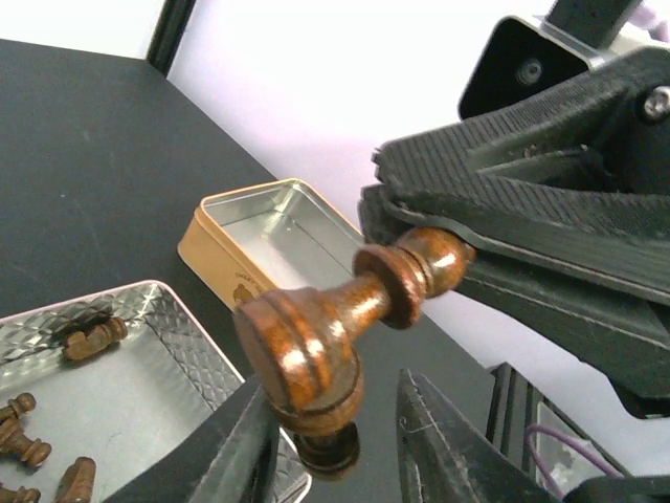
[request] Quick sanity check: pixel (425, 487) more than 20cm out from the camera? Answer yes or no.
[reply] no
